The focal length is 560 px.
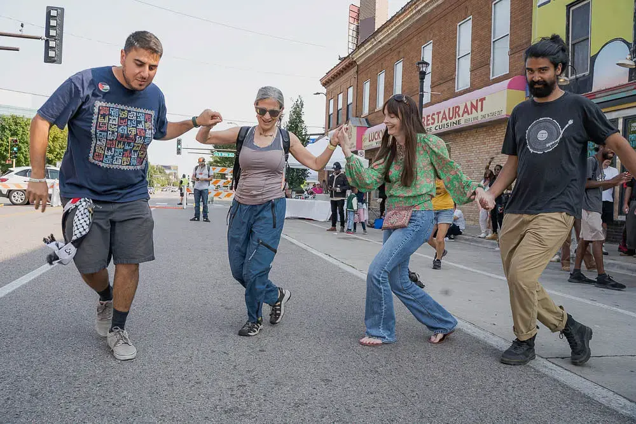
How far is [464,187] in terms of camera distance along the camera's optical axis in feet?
12.7

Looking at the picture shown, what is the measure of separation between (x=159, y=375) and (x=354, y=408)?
3.80 ft

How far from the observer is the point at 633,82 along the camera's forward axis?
482 inches

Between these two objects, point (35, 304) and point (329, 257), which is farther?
point (329, 257)

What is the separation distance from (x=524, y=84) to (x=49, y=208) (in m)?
17.7

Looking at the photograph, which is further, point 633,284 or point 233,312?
point 633,284

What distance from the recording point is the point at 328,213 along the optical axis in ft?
66.6

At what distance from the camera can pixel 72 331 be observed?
403 cm

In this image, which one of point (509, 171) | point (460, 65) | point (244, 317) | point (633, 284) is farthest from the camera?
point (460, 65)

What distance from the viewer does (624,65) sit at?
39.4 feet

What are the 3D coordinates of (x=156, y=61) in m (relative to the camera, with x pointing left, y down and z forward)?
(1.01, -0.94, 3.49)

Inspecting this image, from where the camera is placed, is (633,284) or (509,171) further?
(633,284)

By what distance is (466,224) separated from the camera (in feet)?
63.8

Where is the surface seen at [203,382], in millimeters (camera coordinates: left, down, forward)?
(635, 943, 3096)

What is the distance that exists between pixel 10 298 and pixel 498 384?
4.23 m

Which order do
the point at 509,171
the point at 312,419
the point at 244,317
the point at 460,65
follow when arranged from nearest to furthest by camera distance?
the point at 312,419 < the point at 509,171 < the point at 244,317 < the point at 460,65

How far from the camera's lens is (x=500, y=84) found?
650 inches

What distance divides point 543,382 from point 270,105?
8.50 feet

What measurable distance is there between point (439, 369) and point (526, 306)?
0.69m

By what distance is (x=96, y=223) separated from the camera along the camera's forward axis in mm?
3482

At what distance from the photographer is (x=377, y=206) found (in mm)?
27719

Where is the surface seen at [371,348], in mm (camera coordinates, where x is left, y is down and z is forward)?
(-370, 949, 3902)

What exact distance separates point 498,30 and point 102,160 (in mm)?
17265
